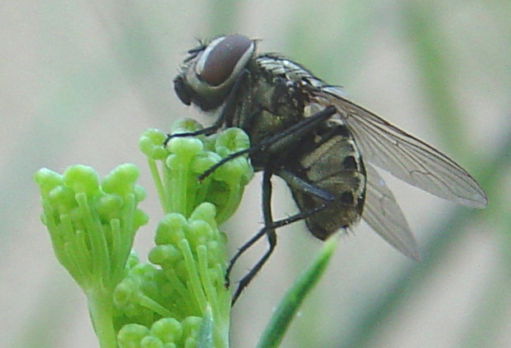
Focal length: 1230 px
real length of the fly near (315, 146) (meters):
0.011
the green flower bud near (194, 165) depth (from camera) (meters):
0.033
